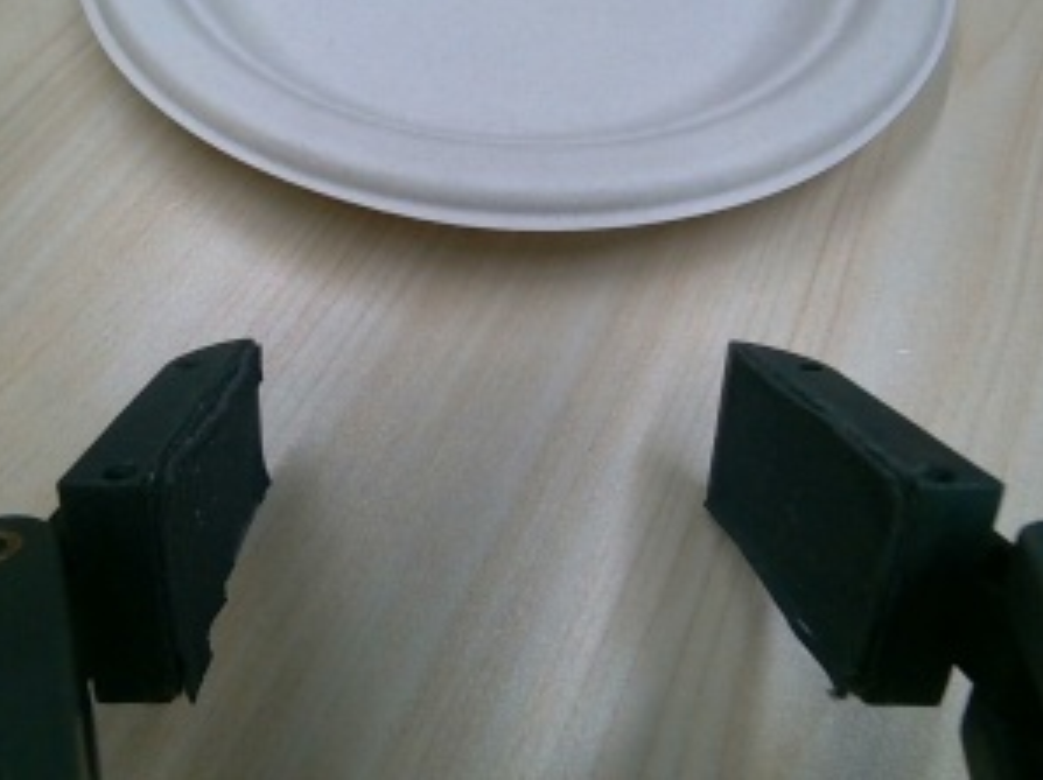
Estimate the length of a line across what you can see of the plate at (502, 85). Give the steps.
True span ≈ 14.2 cm
Edge pixels: (134, 85), (918, 85)
Span in the image = 918 − 134 = 784 px
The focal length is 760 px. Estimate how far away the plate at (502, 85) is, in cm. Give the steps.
Depth = focal length × true span / span in the image = 760 × 14.2 / 784 = 13.8 cm
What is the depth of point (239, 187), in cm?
13.7
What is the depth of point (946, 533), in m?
0.064
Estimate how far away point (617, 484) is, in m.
0.111
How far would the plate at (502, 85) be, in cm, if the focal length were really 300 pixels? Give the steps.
Depth = focal length × true span / span in the image = 300 × 14.2 / 784 = 5.4 cm
